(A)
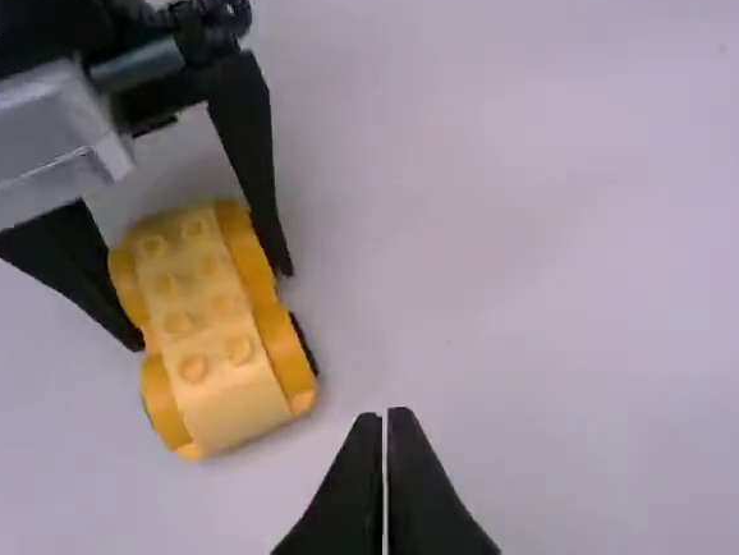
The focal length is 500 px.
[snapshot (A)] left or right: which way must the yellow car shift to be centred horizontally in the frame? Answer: right
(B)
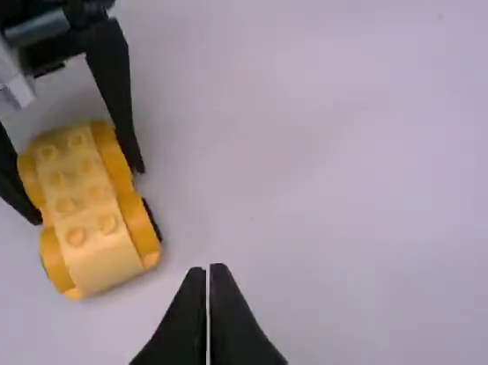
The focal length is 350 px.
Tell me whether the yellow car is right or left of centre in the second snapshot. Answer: left
